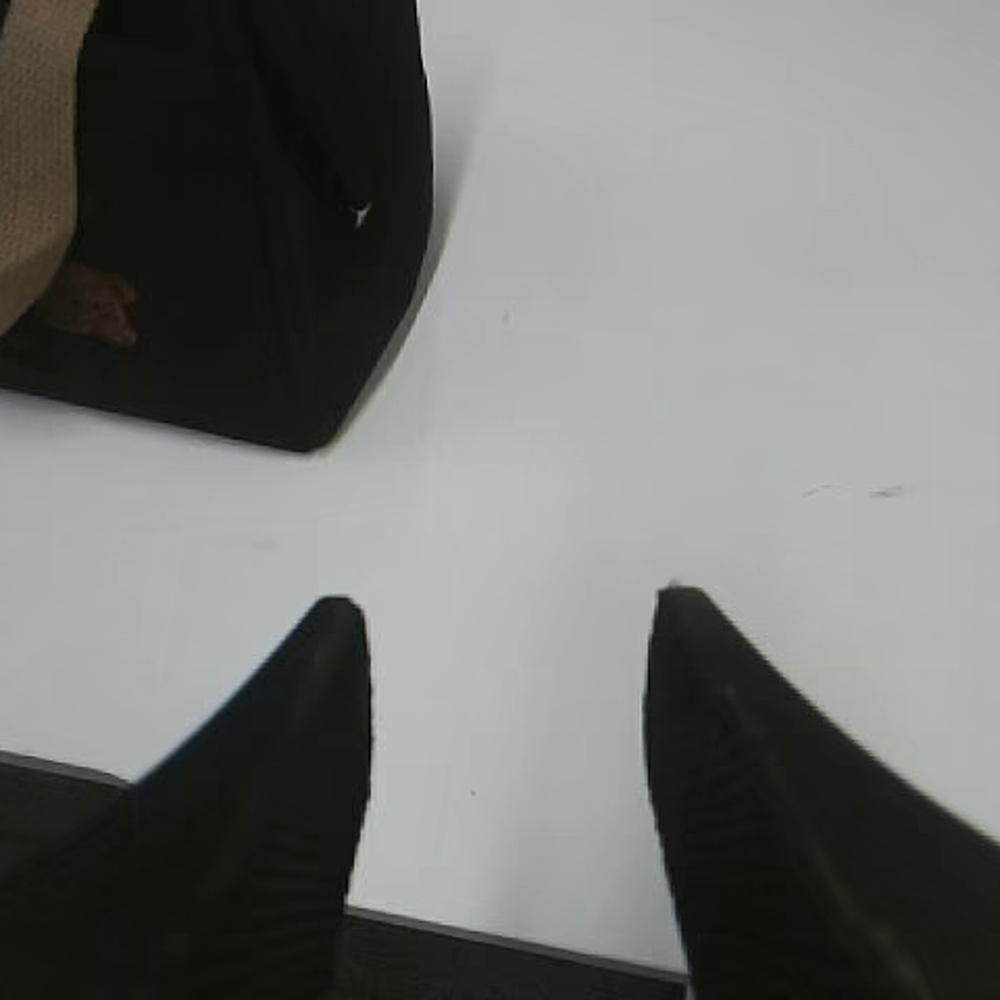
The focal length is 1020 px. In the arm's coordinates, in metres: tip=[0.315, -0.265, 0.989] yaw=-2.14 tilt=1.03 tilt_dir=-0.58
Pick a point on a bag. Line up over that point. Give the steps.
Bag: at (205, 230)
Where the gripper would land: (499, 971)
Error right in the picture ≈ -0.092 m
Error up in the picture ≈ 0.202 m
Picture right, in the arm's axes = (cos(yaw), sin(yaw)) = (cos(-2.14), sin(-2.14)) = (-0.539, -0.842)
Picture up, in the arm's axes = (-sin(yaw), cos(yaw)) = (0.842, -0.539)
Move = error right × picture right + error up × picture up = -0.092 × (-0.539, -0.842) + 0.202 × (0.842, -0.539) = (0.220, -0.031) m
New position = tip + move = (0.315, -0.265) + (0.220, -0.031) = (0.535, -0.296) m
Distance to move = √(0.220² + (-0.031)²) = 0.222 m
Lined up before the move (within 0.02 m)? 0.222 ≥ 0.02, so no
